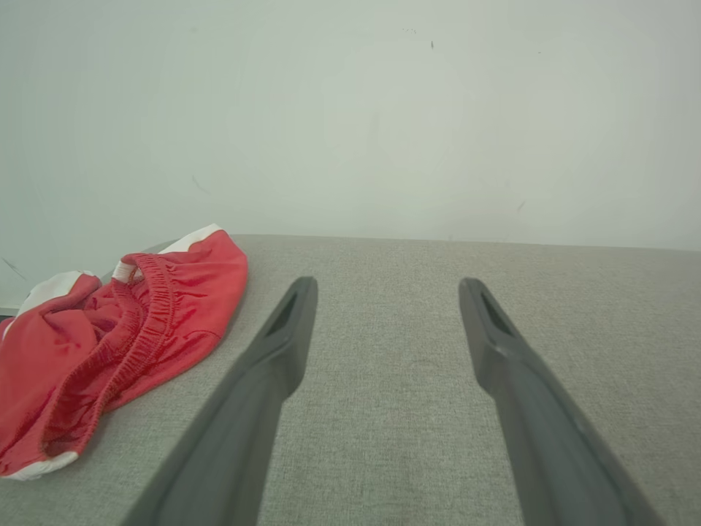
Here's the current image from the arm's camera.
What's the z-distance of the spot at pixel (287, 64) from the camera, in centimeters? approx. 54.2 centimeters
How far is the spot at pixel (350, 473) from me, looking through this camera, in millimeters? approx. 200 millimeters
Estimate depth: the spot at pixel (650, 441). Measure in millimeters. approx. 201 millimeters
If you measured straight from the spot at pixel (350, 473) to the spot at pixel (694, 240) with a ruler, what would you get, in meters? approx. 0.778 meters
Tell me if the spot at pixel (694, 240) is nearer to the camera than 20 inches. no
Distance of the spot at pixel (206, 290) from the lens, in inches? approx. 12.5 inches
